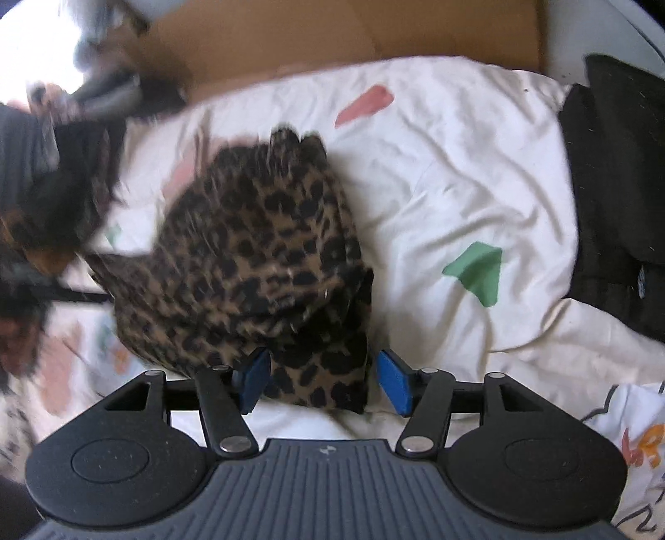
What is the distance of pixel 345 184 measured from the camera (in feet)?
0.956

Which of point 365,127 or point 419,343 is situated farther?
point 365,127

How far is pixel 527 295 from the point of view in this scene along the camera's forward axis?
0.191 m

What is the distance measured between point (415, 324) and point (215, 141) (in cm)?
40.1

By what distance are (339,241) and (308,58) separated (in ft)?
1.391

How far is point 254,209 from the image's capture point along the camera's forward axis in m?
0.276

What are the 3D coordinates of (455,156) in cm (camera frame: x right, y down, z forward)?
(11.6, -12.3, 25.8)

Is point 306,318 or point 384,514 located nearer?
point 384,514

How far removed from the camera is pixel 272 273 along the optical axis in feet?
0.770

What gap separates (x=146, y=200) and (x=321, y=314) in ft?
1.258

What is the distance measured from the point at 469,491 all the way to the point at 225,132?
509mm

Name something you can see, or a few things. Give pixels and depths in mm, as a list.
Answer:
- sheet (457,175): 249 mm

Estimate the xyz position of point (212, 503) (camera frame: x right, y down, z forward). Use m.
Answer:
(-0.020, 0.037, 0.041)

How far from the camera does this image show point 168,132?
1.564 ft

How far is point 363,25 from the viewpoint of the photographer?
32.9cm

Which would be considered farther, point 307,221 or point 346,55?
point 346,55

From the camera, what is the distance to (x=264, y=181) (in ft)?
0.922

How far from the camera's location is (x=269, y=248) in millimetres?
253
